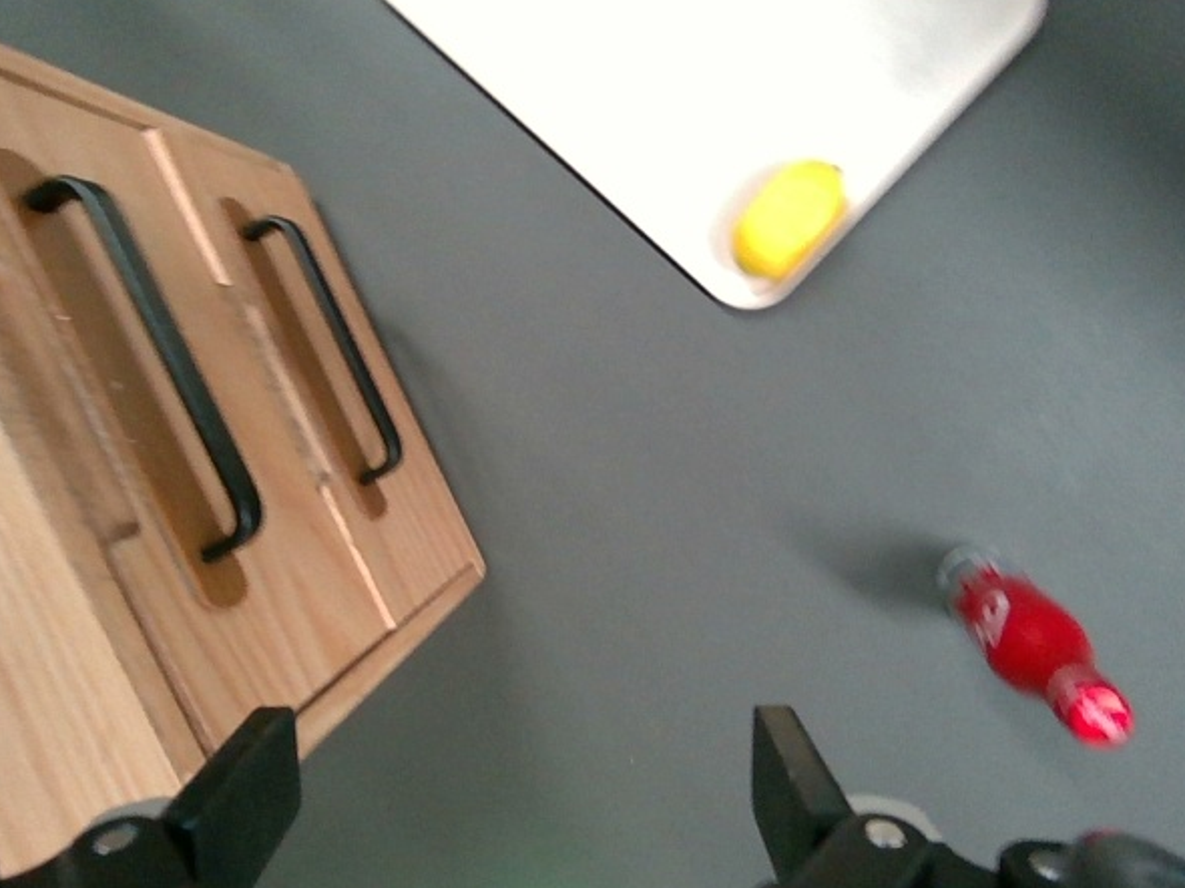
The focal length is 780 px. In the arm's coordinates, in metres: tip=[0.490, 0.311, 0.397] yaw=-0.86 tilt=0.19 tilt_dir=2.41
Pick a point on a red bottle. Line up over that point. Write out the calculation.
Red bottle: pixel (1031, 639)
Where the gripper would land: (666, 440)
Error right in the picture ≈ 0.204 m
Error up in the picture ≈ -0.088 m
Picture right, in the arm's axes = (cos(yaw), sin(yaw)) = (cos(-0.86), sin(-0.86)) = (0.652, -0.758)
Picture up, in the arm's axes = (-sin(yaw), cos(yaw)) = (0.758, 0.652)
Move = error right * picture right + error up * picture up = 0.204 * (0.652, -0.758) + (-0.088) * (0.758, 0.652) = (0.066, -0.212) m
Goal = tip + move = (0.490, 0.311) + (0.066, -0.212) = (0.556, 0.099) m
Distance to move = sqrt(0.066^2 + (-0.212)^2) = 0.222 m
Already lined up (within 0.02 m)? 0.222 >= 0.02, so no
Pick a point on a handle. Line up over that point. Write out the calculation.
Handle: pixel (55, 191)
Where the gripper would land: (666, 440)
Error right in the picture ≈ -0.224 m
Error up in the picture ≈ 0.138 m
Picture right, in the arm's axes = (cos(yaw), sin(yaw)) = (cos(-0.86), sin(-0.86)) = (0.652, -0.758)
Picture up, in the arm's axes = (-sin(yaw), cos(yaw)) = (0.758, 0.652)
Move = error right * picture right + error up * picture up = -0.224 * (0.652, -0.758) + 0.138 * (0.758, 0.652) = (-0.041, 0.260) m
Goal = tip + move = (0.490, 0.311) + (-0.041, 0.260) = (0.449, 0.571) m
Distance to move = sqrt((-0.041)^2 + 0.260^2) = 0.263 m
Already lined up (within 0.02 m)? 0.263 >= 0.02, so no
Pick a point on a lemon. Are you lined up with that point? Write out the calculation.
Lemon: pixel (800, 203)
Where the gripper would land: (666, 440)
Error right in the picture ≈ 0.085 m
Error up in the picture ≈ 0.152 m
Picture right, in the arm's axes = (cos(yaw), sin(yaw)) = (cos(-0.86), sin(-0.86)) = (0.652, -0.758)
Picture up, in the arm's axes = (-sin(yaw), cos(yaw)) = (0.758, 0.652)
Move = error right * picture right + error up * picture up = 0.085 * (0.652, -0.758) + 0.152 * (0.758, 0.652) = (0.171, 0.035) m
Goal = tip + move = (0.490, 0.311) + (0.171, 0.035) = (0.661, 0.346) m
Distance to move = sqrt(0.171^2 + 0.035^2) = 0.175 m
Lined up (within 0.02 m)? 0.175 >= 0.02, so no
